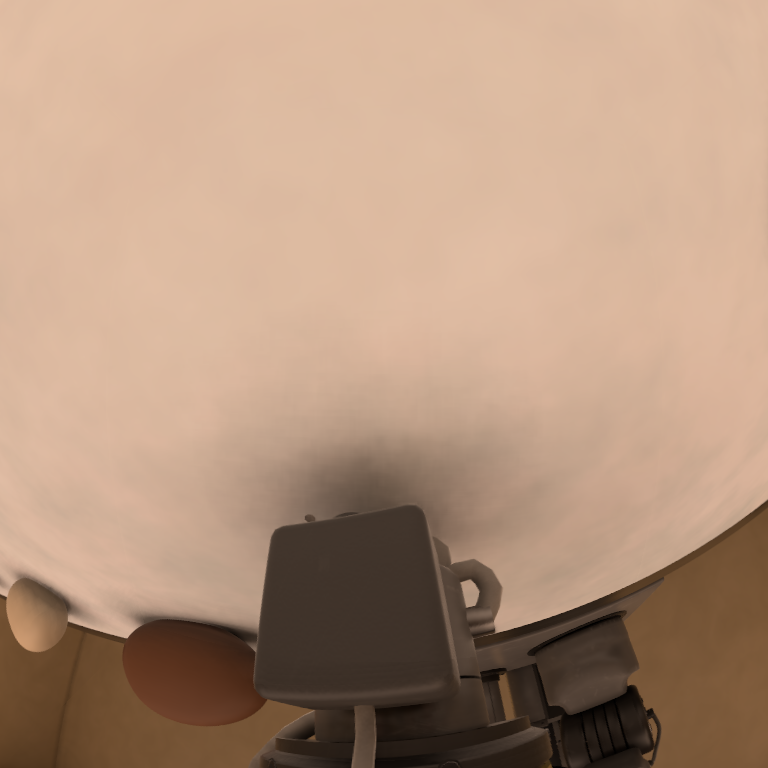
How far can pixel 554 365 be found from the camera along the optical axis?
0.255 ft

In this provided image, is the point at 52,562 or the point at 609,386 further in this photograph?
the point at 52,562

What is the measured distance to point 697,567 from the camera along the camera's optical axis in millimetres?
1443

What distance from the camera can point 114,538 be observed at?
11.1 cm

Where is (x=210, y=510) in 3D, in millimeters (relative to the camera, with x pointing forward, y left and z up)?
(99, 56, -41)

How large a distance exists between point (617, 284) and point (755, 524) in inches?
124.79

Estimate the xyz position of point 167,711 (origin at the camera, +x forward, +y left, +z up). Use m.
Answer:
(0.118, 0.131, -0.198)

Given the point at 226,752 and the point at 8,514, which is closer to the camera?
the point at 8,514

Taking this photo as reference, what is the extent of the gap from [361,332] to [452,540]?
85mm

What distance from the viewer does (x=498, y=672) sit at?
1.410 feet

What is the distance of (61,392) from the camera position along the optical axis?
0.071 meters

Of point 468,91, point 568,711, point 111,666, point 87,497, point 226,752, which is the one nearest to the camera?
point 468,91

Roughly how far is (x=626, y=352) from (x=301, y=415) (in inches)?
3.30

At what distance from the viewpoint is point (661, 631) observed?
1.254 m

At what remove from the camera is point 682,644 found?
112.0cm

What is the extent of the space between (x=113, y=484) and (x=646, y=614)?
2.500 m

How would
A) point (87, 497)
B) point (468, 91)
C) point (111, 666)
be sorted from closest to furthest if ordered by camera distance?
point (468, 91) < point (87, 497) < point (111, 666)

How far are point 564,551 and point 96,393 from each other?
0.185 meters

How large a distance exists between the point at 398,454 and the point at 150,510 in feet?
0.294

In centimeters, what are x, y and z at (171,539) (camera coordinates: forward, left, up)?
(11.0, 8.1, -6.0)

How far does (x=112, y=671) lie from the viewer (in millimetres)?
1577

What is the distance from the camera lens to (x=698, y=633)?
1.114 metres

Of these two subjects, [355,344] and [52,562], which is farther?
[52,562]
